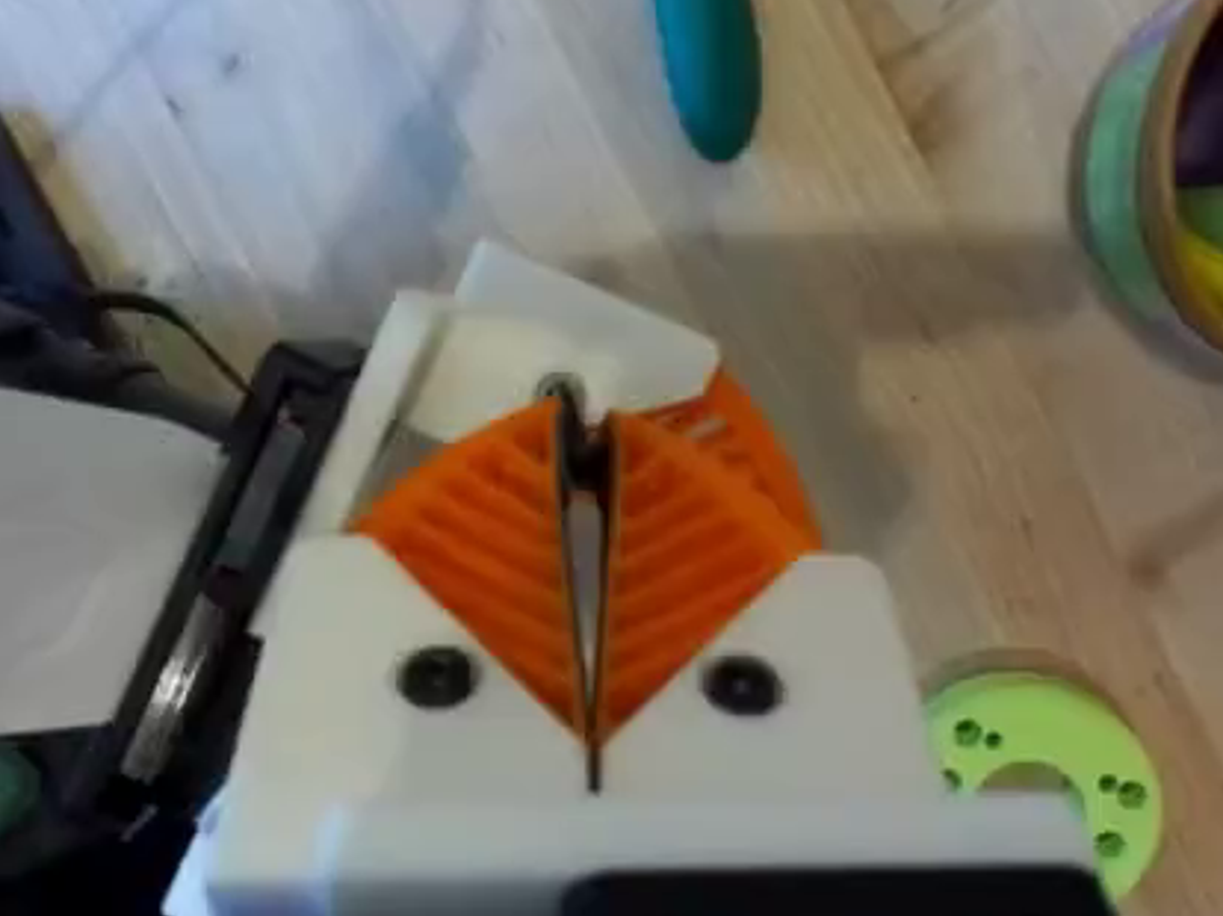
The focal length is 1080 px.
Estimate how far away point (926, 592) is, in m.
0.383
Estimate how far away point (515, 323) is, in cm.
21.5
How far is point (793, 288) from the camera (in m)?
0.376
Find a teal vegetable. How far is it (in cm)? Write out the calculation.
Pixel: (701, 10)
Edge pixels: (656, 28), (752, 9)
Apparent span = √((752 − 656)² + (28 − 9)²) = 98 px
True span ≈ 3.1 cm
Distance = focal length × true span / apparent span = 1080 × 3.1 / 98 = 34.2 cm
